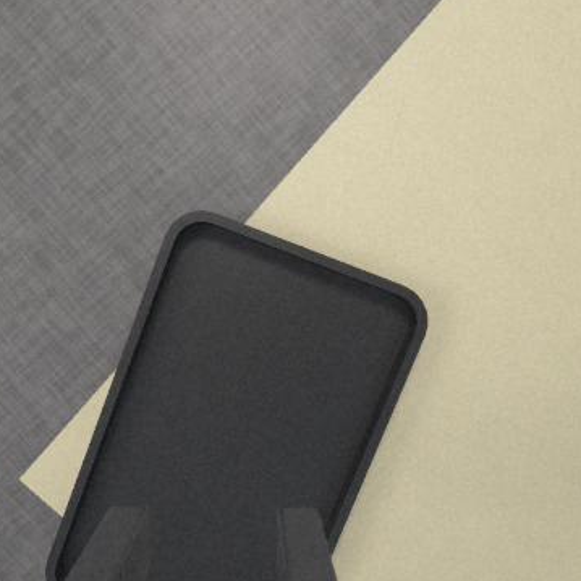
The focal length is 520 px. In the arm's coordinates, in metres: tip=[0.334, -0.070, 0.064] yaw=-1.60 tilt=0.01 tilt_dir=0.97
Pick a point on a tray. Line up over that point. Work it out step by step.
Tray: pixel (238, 426)
Going straight down, the gripper lands at: (229, 439)
Gap right in the picture ≈ 0.004 m
Gap up in the picture ≈ 0.006 m
Picture right, in the arm's axes = (cos(yaw), sin(yaw)) = (cos(-1.60), sin(-1.60)) = (-0.029, -1.000)
Picture up, in the arm's axes = (-sin(yaw), cos(yaw)) = (1.000, -0.029)
Move = gap right × picture right + gap up × picture up = 0.004 × (-0.029, -1.000) + 0.006 × (1.000, -0.029) = (0.006, -0.004) m
New position = tip + move = (0.334, -0.070) + (0.006, -0.004) = (0.340, -0.074) m
Length of the move = √(0.006² + (-0.004)²) = 0.007 m
Lined up before moving (within 0.02 m)? 0.007 < 0.02, so yes
